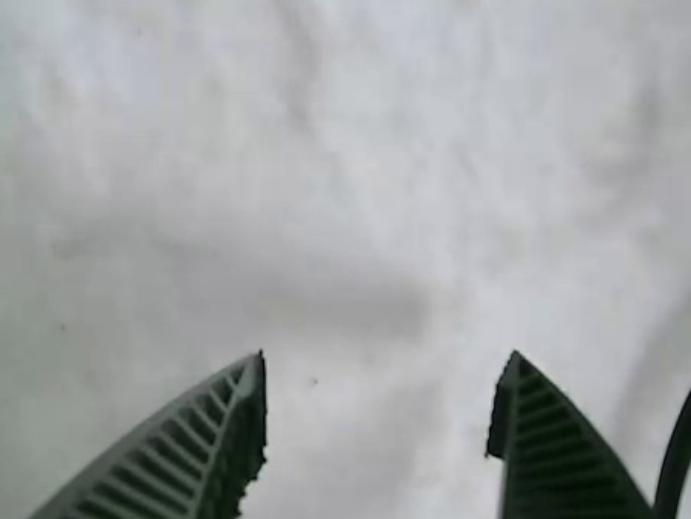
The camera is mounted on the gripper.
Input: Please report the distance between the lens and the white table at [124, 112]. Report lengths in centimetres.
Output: The camera is 11.3 centimetres from the white table at [124, 112].
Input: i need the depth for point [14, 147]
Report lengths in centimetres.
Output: I'd estimate 11.6 centimetres.
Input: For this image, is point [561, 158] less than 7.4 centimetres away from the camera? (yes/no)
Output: No.
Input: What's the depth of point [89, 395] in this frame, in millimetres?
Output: Depth: 133 millimetres.
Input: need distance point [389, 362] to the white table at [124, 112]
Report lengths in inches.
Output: About 2.5 inches, straight-line.
